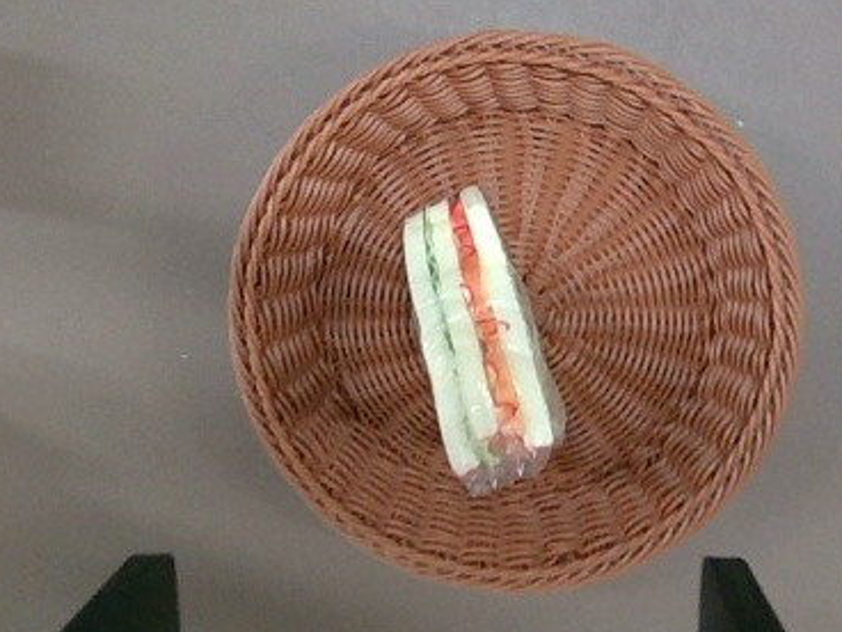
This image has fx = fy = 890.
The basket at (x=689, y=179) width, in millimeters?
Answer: 292 millimeters wide.
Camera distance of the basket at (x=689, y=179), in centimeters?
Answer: Close to 47.0 centimeters.
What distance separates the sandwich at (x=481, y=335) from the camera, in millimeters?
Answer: About 416 millimeters.
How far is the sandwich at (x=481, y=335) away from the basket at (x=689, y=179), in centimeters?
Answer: 14.4 centimeters or so.
